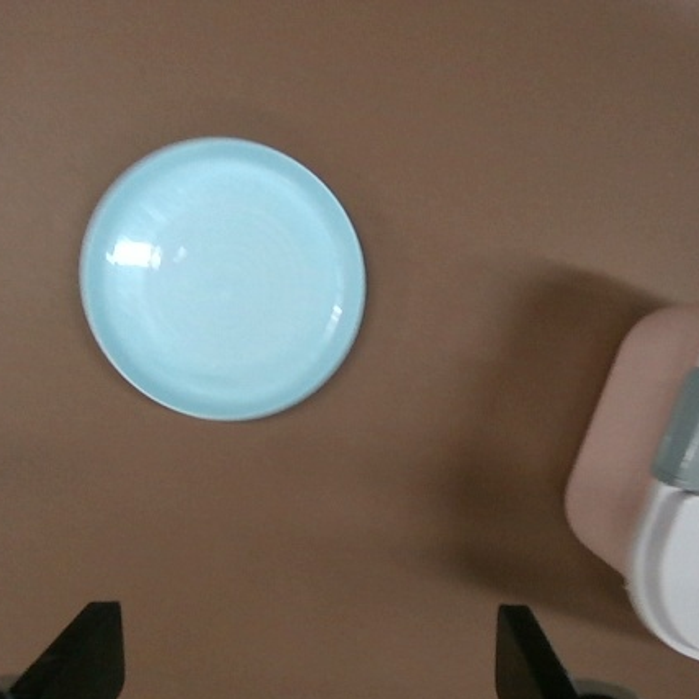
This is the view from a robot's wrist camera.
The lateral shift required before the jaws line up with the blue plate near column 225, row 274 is 8 centimetres left.
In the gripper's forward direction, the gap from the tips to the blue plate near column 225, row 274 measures 28 centimetres.
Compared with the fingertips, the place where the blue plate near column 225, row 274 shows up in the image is higher.
